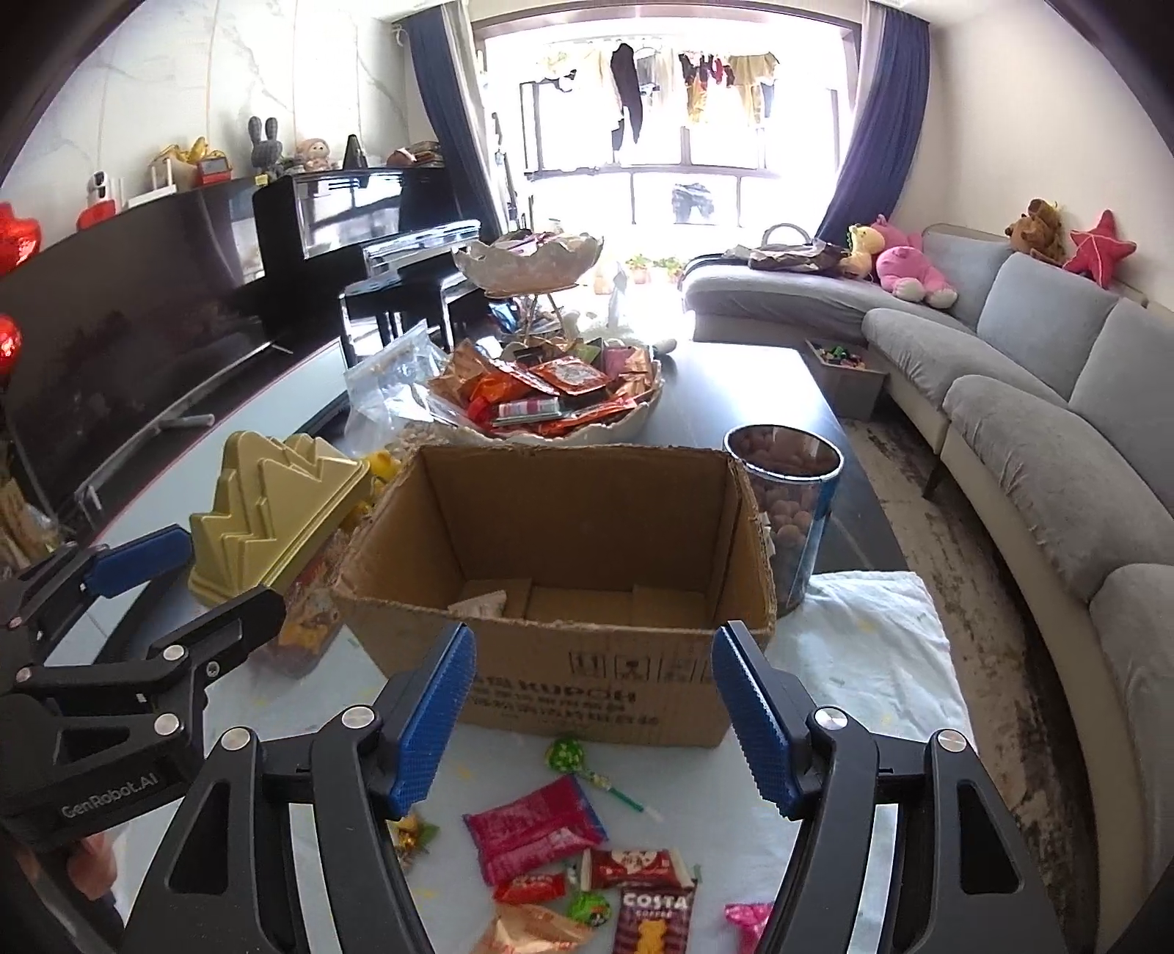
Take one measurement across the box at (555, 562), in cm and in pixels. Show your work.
Actual size ≈ 19.5 cm
Edge pixels: (548, 734), (560, 448)
Size in the image = √((560 − 548)² + (734 − 448)²) = 286 px
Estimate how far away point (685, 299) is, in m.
1.702
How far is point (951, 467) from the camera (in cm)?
94.2
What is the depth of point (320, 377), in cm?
136.9
